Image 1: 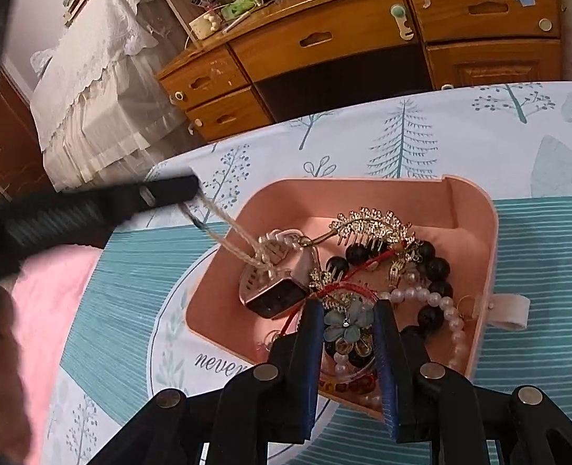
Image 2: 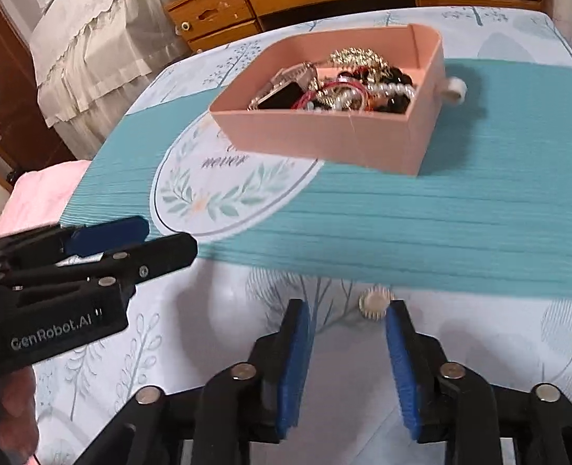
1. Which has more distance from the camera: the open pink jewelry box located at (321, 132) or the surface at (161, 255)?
The open pink jewelry box located at (321, 132).
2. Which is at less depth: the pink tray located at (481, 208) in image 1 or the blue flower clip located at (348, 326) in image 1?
The blue flower clip.
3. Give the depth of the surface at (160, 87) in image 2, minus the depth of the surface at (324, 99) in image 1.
-0.348 m.
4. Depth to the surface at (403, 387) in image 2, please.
0.077 m.
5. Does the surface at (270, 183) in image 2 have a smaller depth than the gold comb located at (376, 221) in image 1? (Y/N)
N.
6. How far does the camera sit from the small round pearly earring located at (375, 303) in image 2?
0.161 m.
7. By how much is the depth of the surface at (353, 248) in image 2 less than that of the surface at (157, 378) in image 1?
0.065 m.
